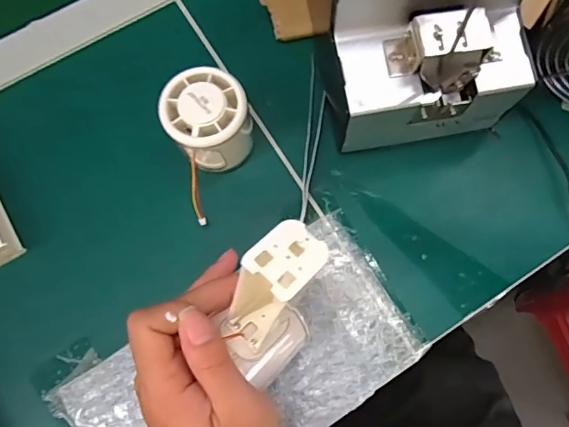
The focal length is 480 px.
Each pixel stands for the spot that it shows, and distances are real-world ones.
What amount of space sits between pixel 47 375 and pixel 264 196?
19.6 centimetres

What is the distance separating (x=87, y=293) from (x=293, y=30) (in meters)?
0.259

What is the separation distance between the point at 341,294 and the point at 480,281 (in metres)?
0.102

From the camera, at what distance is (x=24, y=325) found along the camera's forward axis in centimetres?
35.9

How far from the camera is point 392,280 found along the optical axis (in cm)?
34.6

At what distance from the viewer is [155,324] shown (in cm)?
25.4

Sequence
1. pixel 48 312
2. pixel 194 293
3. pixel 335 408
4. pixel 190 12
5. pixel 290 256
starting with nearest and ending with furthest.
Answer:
pixel 290 256 → pixel 194 293 → pixel 335 408 → pixel 48 312 → pixel 190 12

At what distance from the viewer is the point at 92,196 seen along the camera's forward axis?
15.00 inches

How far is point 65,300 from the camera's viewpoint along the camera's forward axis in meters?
0.365

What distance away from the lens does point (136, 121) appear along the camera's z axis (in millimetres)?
388

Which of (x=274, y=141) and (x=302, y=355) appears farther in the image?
(x=274, y=141)

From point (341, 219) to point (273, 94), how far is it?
0.116 meters

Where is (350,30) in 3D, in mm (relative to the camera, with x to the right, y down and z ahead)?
(42, -115, 303)

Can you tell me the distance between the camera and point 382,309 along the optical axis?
340mm

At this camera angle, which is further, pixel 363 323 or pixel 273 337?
pixel 363 323

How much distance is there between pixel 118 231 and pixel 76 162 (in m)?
0.063

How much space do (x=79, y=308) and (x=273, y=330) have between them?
0.525 ft

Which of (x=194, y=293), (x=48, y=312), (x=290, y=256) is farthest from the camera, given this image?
(x=48, y=312)

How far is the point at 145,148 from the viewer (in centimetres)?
38.3

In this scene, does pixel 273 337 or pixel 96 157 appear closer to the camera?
pixel 273 337

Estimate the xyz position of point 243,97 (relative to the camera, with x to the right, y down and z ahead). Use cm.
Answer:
(-2.7, -7.8, 32.9)

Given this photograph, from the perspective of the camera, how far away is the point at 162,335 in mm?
257

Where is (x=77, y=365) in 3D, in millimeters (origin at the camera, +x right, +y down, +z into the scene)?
(-144, 107, 346)
